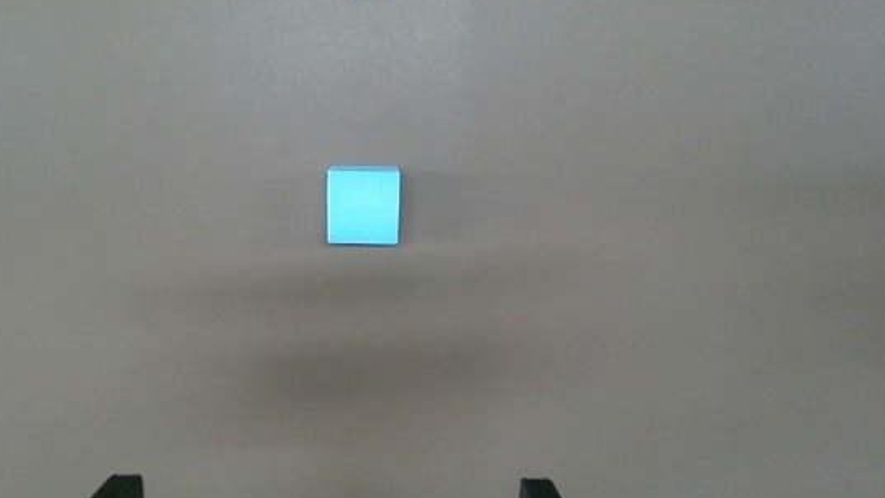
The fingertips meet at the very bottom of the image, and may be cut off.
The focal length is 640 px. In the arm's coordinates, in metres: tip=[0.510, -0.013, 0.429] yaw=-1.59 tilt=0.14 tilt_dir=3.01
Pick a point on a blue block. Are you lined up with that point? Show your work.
Blue block: pixel (363, 194)
Spot straight below the gripper: (369, 222)
Gap right in the picture ≈ -0.004 m
Gap up in the picture ≈ 0.023 m
Picture right, in the arm's axes = (cos(yaw), sin(yaw)) = (cos(-1.59), sin(-1.59)) = (-0.019, -1.000)
Picture up, in the arm's axes = (-sin(yaw), cos(yaw)) = (1.000, -0.019)
Move = gap right × picture right + gap up × picture up = -0.004 × (-0.019, -1.000) + 0.023 × (1.000, -0.019) = (0.023, 0.004) m
Target = tip + move = (0.510, -0.013) + (0.023, 0.004) = (0.533, -0.009) m
Length of the move = √(0.023² + 0.004²) = 0.023 m
Lined up (within 0.02 m)? 0.023 ≥ 0.02, so no
